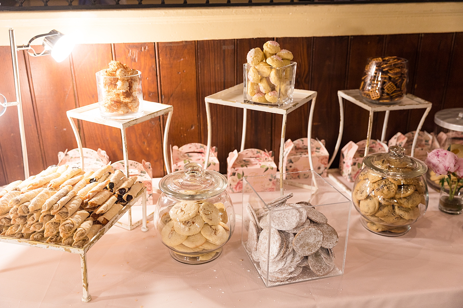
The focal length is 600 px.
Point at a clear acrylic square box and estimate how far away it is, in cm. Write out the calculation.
Location: (298, 237)
Opposite edges: (264, 176), (323, 277)
Size in the image = √((323 - 264)² + (277 - 176)²) = 117 px
Real size ≈ 28.4 cm
Distance = focal length × real size / size in the image = 600 × 28.4 / 117 = 145.6 cm
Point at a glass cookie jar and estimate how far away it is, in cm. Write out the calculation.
Location: (194, 214)
Opposite edges: (192, 162), (197, 263)
Size in the image = √((197 - 192)² + (263 - 162)²) = 101 px
Real size ≈ 24.8 cm
Distance = focal length × real size / size in the image = 600 × 24.8 / 101 = 147.3 cm
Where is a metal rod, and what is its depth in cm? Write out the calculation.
Location: (19, 102)
Opposite edges: (10, 27), (27, 177)
Size in the image = √((27 - 10)² + (177 - 27)²) = 151 px
Real size ≈ 41.3 cm
Distance = focal length × real size / size in the image = 600 × 41.3 / 151 = 164.1 cm
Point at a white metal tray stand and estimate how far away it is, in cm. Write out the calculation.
Location: (123, 125)
Opposite edges: (97, 102), (147, 230)
Size in the image = √((147 - 97)² + (230 - 102)²) = 137 px
Real size ≈ 37.4 cm
Distance = focal length × real size / size in the image = 600 × 37.4 / 137 = 163.8 cm
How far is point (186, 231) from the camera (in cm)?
144.3
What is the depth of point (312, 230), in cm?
140.9
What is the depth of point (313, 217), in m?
1.421
